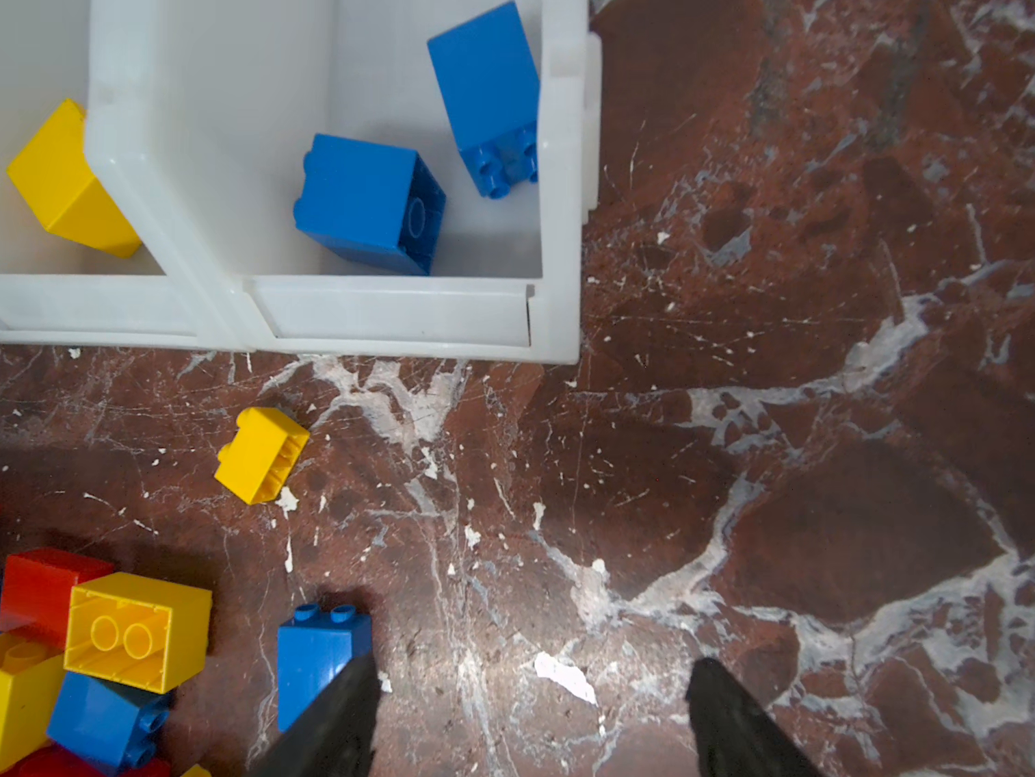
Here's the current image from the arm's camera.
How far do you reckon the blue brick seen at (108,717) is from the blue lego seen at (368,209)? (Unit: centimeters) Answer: 22.5
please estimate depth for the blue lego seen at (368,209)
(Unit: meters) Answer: 0.156
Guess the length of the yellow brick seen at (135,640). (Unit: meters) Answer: 0.055
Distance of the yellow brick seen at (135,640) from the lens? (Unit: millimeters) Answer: 186
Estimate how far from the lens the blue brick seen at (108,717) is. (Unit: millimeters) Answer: 195
